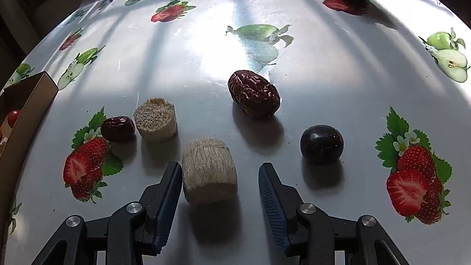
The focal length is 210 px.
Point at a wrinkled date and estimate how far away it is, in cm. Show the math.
Location: (254, 94)
Edges: (240, 107), (267, 80)
Size in the image = √((267 − 240)² + (107 − 80)²) = 38 px
True size ≈ 2.7 cm
Distance = focal length × true size / size in the image = 210 × 2.7 / 38 = 14.9 cm
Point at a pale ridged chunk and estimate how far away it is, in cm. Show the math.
Location: (209, 175)
Edges: (182, 172), (235, 167)
Size in the image = √((235 − 182)² + (172 − 167)²) = 53 px
True size ≈ 2.7 cm
Distance = focal length × true size / size in the image = 210 × 2.7 / 53 = 10.7 cm
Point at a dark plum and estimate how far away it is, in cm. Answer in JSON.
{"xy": [322, 143], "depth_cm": 11.3}
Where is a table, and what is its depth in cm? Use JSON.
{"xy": [325, 66], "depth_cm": 17.1}
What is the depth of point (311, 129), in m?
0.120
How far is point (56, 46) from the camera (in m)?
0.395
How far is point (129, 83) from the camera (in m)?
0.211
